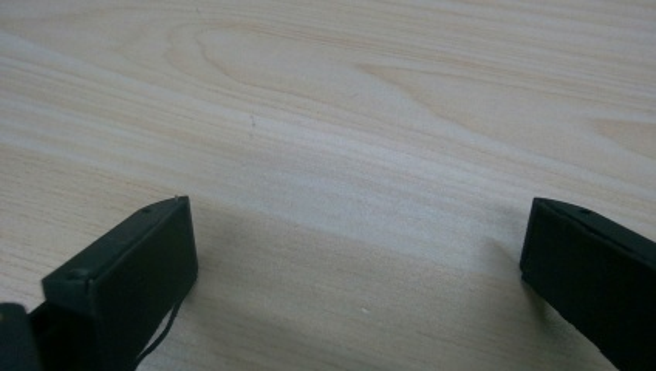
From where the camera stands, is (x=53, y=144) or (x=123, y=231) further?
(x=53, y=144)

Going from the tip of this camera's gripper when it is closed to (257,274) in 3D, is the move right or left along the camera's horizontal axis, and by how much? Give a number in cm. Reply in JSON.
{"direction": "left", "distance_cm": 3.1}

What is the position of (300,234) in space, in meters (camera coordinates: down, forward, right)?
(0.016, 0.110, -0.009)

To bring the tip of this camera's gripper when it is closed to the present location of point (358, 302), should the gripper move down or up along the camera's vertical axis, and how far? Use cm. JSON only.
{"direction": "down", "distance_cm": 2.9}

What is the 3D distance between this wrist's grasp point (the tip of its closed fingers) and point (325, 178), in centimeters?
1.4

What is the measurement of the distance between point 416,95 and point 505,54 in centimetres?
4.6

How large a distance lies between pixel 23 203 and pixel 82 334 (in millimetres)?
88

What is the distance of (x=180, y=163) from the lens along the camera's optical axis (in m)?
0.120

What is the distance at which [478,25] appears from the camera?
15.1 centimetres

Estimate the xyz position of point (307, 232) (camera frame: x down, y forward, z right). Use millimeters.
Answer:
(16, 110, -7)

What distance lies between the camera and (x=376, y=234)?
110mm

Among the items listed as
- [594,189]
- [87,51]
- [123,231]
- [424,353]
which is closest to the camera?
[123,231]

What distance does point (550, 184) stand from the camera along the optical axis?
0.118 meters

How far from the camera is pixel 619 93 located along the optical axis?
0.135 m

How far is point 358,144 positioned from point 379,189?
0.063 ft

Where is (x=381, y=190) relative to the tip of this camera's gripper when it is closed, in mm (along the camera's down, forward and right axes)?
(-5, 4, 10)

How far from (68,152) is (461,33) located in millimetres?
165

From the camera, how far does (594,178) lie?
0.119 metres

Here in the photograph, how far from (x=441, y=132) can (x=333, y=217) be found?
53 mm

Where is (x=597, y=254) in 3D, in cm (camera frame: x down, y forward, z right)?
(1.4, 6.7, 5.4)

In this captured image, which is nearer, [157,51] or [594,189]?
[594,189]

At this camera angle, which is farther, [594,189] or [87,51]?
[87,51]

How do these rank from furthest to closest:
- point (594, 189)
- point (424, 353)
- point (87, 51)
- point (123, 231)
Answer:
point (87, 51) > point (594, 189) > point (424, 353) > point (123, 231)

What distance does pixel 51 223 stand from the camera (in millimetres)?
110

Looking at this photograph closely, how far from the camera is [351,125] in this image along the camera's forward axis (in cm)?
12.8

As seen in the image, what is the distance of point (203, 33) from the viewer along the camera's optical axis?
146 mm

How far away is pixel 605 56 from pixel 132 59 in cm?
20.1
